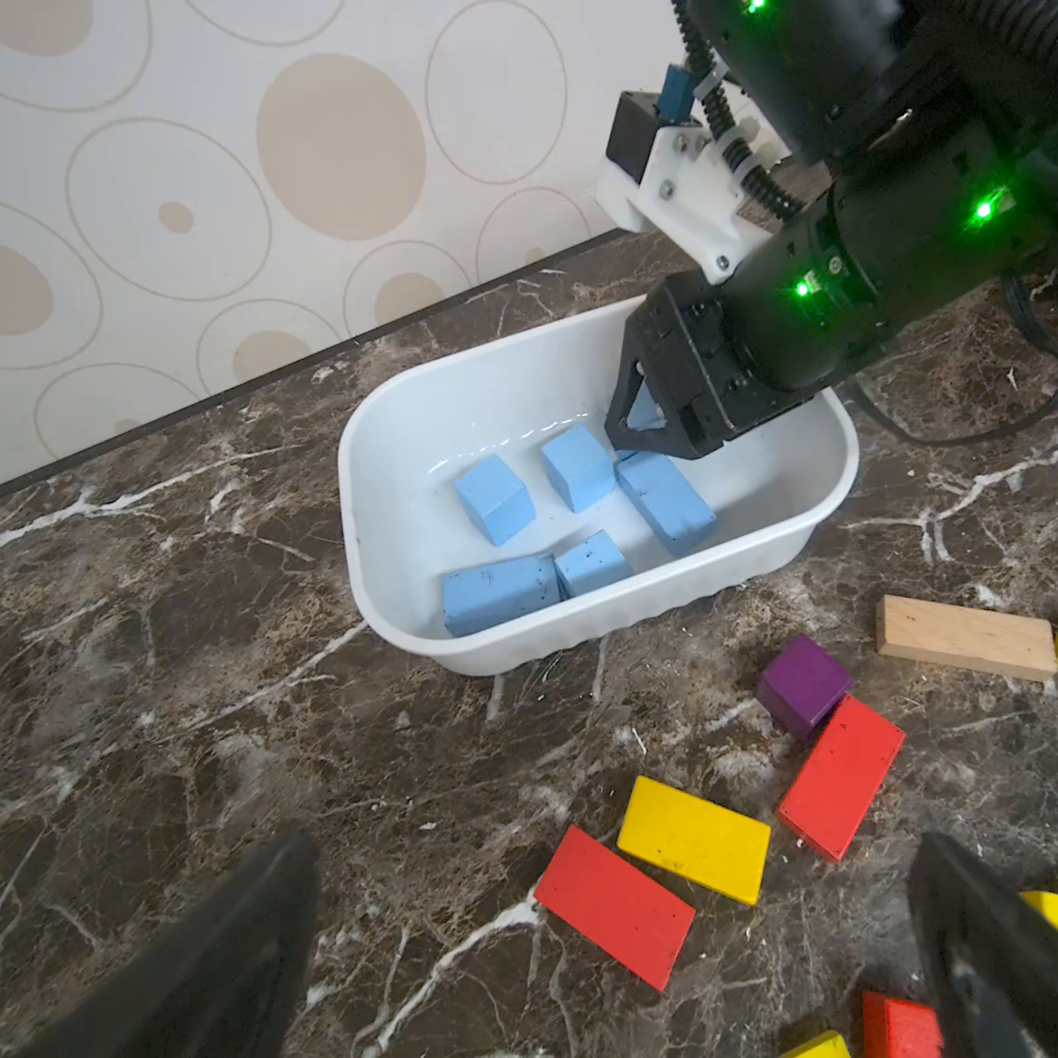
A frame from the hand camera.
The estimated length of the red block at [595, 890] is 2 inches.
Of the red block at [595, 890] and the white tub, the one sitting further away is the white tub.
